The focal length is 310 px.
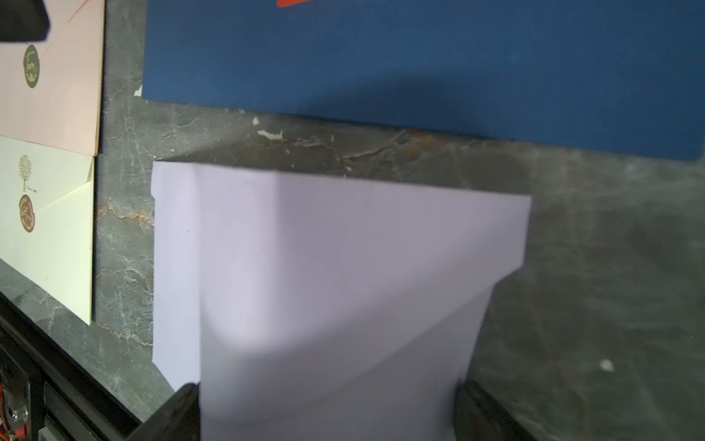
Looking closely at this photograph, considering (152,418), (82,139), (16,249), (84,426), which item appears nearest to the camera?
(152,418)

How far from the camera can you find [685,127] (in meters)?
0.07

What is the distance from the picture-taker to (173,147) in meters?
0.15

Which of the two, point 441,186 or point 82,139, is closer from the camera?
point 441,186

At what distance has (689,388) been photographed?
0.08 metres

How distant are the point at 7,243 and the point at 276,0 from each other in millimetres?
347

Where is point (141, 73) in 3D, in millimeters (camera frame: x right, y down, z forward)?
(-118, -76, 163)

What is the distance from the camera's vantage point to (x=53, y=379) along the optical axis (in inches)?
9.36

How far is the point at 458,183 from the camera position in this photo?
0.315 feet

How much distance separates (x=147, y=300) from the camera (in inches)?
6.80

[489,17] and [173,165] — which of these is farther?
[173,165]

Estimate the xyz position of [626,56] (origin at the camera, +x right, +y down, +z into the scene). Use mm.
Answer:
(66, -37, 78)

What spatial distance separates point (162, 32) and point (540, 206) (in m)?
0.18

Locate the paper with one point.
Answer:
[329, 283]

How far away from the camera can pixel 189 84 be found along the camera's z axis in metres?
0.15

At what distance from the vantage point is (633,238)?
79 mm

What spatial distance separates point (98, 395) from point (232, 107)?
0.743 ft

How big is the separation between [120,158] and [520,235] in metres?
0.21
